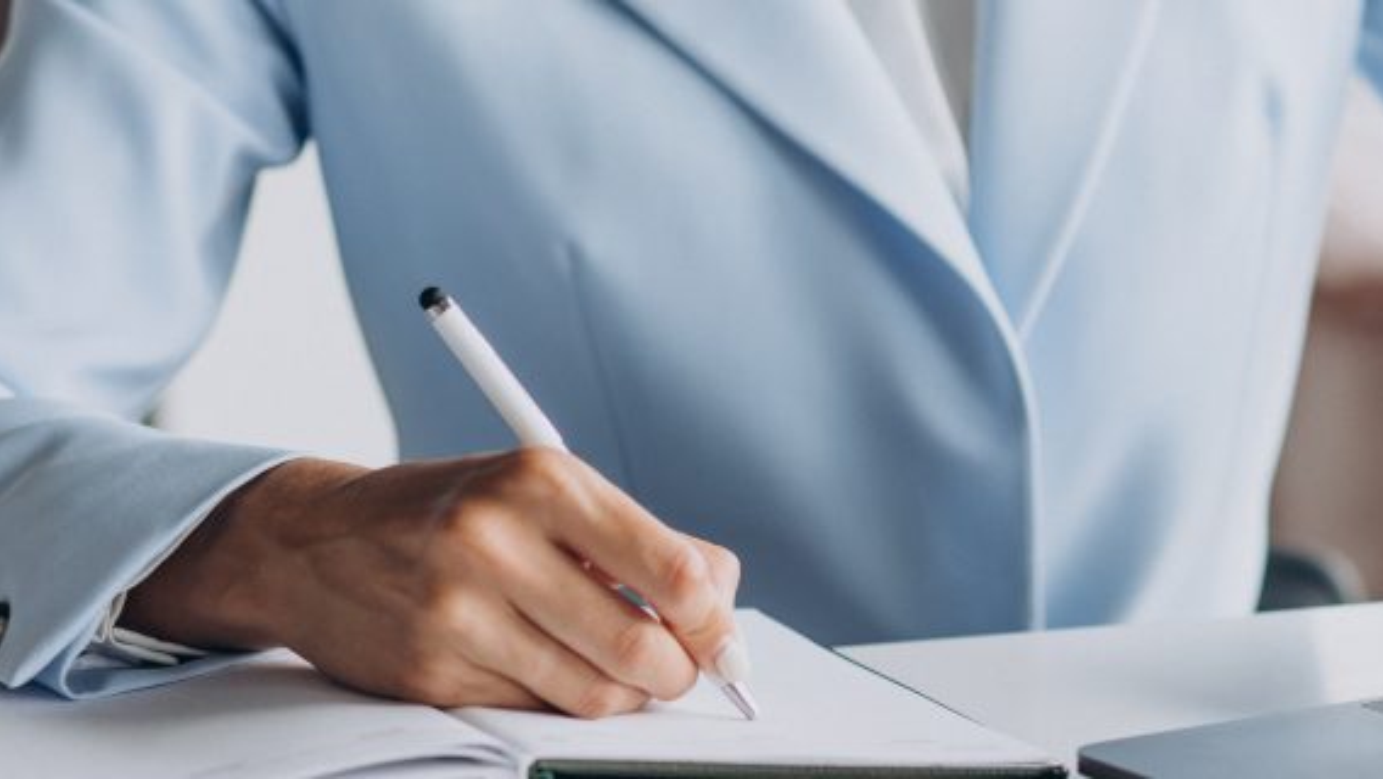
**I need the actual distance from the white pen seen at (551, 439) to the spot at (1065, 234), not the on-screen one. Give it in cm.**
33.3

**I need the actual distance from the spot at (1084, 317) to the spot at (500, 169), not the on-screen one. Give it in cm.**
21.5

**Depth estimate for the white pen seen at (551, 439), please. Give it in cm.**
88.5

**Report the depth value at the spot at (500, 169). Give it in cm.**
113.5

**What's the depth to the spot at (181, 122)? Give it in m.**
1.097

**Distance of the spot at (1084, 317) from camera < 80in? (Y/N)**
Y

